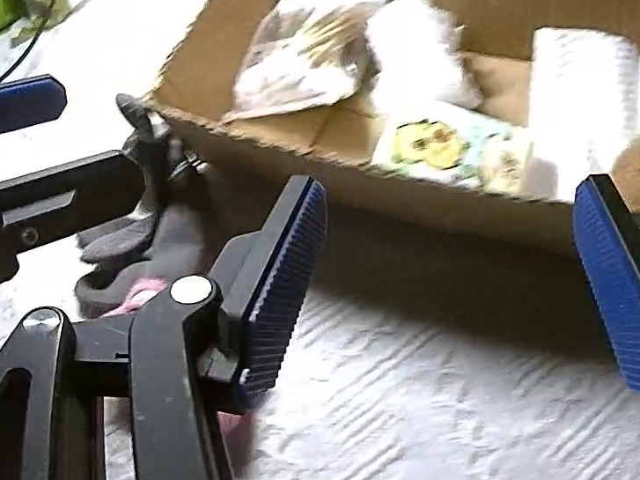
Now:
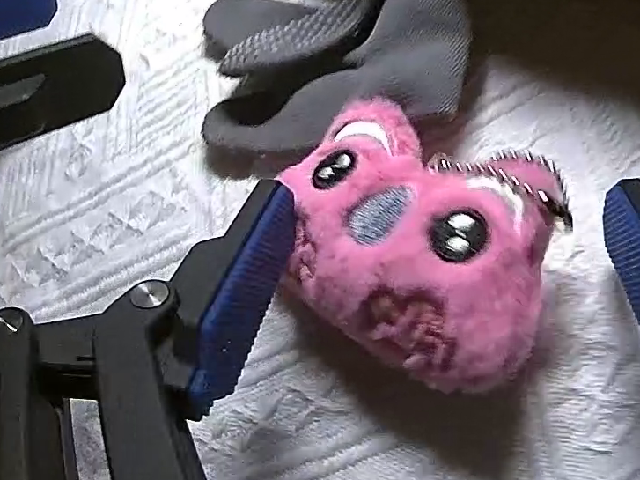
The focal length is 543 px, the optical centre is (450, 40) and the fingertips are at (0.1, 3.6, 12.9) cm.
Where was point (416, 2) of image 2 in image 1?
[174, 223]
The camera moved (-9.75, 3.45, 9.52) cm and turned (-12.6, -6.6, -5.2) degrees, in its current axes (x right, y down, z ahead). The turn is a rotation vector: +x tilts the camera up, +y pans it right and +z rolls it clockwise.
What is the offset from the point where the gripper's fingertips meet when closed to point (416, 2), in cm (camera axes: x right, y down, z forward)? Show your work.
Same point in image 1: (174, 223)
Lens distortion: too large to triangulate
Estimated depth ≈ 15.0 cm
Right of the camera = (x − centre x) × depth ÷ focal length = (416 − 450) × 15.0 ÷ 543 = -0.9 cm
Down from the camera = (y − centre y) × depth ÷ focal length = (2 − 40) × 15.0 ÷ 543 = -1.0 cm
From the fingertips = (right, down, depth) − fingertips = (-0.9, -1.0, 15.0) − (0.1, 3.6, 12.9) = (-1.0, -4.6, 2.1) cm
Between the fingers? no
